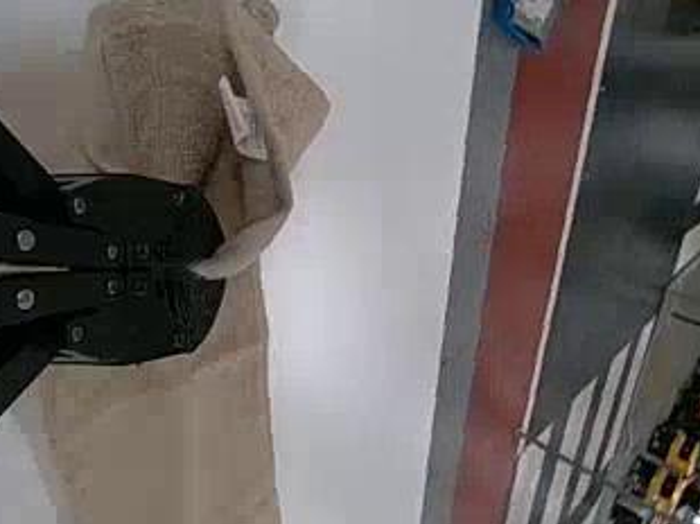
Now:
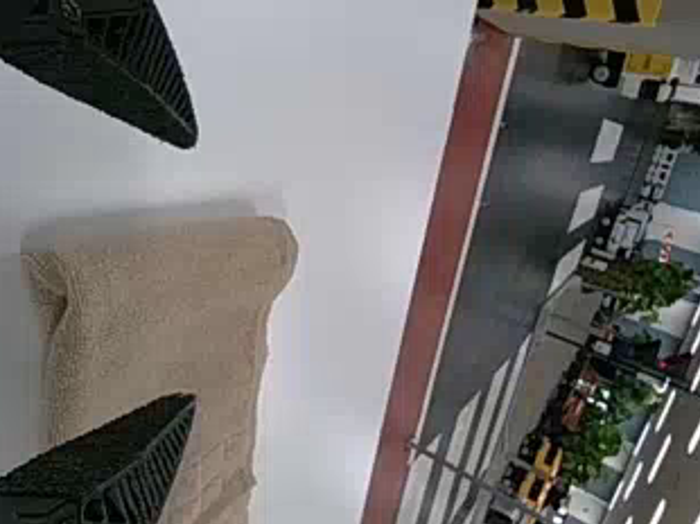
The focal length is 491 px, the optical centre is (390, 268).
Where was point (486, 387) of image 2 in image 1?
[603, 374]
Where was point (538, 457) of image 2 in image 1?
[671, 452]
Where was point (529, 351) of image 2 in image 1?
[654, 336]
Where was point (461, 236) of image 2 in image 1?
[562, 213]
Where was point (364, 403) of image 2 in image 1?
[402, 381]
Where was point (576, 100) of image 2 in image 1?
[696, 51]
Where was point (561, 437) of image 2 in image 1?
[698, 430]
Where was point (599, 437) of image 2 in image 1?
out of view
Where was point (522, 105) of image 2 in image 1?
[625, 64]
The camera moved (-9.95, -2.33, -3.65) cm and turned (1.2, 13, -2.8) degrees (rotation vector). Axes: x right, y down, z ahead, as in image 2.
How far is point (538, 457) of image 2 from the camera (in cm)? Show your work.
In image 1: (671, 452)
Lens distortion: small
Corrected for the turn = (671, 452) rotated by (-1.2, -13, 2.8) degrees = (531, 456)
Parallax in x = 531 - 538 = -7 px, too small to triangulate
Depth ~ 895.8 cm
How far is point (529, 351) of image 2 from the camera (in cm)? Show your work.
In image 1: (654, 336)
Lens distortion: small
Corrected for the turn = (654, 336) rotated by (-1.2, -13, 2.8) degrees = (521, 349)
Parallax in x = 521 - 529 = -8 px, too small to triangulate
Depth ~ 679.8 cm
